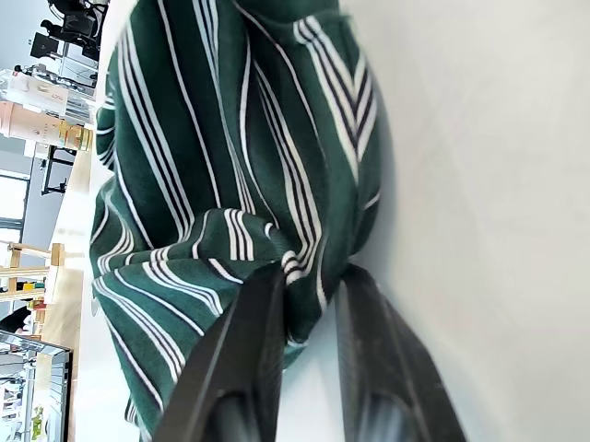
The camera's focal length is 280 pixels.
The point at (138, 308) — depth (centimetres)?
About 14.0 cm.
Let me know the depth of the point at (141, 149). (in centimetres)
About 14.0 cm.
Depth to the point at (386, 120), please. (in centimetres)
About 8.5 cm.
